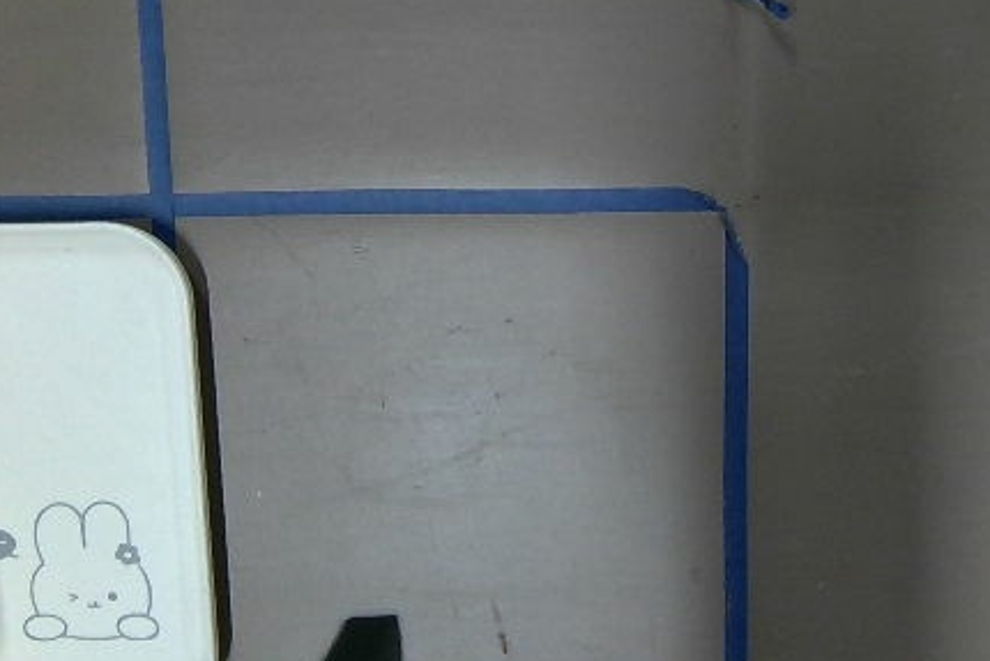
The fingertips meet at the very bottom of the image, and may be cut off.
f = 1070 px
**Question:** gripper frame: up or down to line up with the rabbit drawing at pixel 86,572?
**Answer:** down

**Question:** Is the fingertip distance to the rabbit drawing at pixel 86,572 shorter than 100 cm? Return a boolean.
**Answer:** true

